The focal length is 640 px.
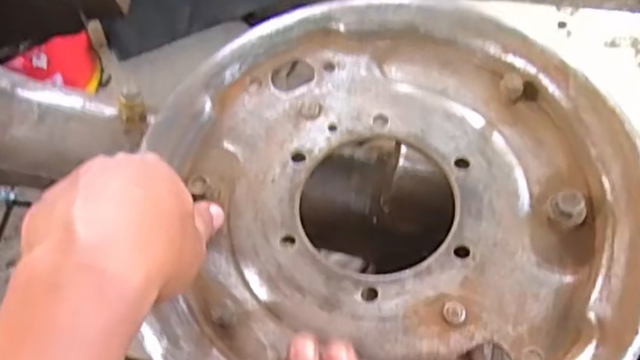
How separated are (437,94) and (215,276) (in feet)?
0.595

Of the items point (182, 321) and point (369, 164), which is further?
point (369, 164)

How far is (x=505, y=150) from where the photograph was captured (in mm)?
390

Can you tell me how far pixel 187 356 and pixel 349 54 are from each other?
8.81 inches

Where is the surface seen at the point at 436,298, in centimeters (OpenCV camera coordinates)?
(6.4, 6.5, 35.1)

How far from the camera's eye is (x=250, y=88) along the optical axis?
430 millimetres

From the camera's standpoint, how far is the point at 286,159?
401 mm

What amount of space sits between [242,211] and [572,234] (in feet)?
0.624

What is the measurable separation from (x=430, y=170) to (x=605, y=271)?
0.111 m

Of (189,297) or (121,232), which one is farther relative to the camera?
(189,297)

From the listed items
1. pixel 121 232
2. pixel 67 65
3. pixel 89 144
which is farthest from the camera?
pixel 67 65

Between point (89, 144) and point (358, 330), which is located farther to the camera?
point (89, 144)

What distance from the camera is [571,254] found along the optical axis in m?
0.358

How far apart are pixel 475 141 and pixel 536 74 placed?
2.26 inches

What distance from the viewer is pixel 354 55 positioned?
436 mm

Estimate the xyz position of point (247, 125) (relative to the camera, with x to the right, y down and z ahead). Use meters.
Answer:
(-0.047, -0.035, 0.414)

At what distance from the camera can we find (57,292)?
233mm

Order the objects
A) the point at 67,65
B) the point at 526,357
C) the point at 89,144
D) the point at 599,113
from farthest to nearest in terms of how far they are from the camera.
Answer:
the point at 67,65 → the point at 89,144 → the point at 599,113 → the point at 526,357

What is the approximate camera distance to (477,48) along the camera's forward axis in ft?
1.380

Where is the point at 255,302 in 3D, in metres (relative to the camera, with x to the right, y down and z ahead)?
(-0.037, 0.070, 0.365)

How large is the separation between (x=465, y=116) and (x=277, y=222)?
0.136 meters

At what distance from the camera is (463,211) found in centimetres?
37.5

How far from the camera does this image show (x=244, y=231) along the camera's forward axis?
382 millimetres
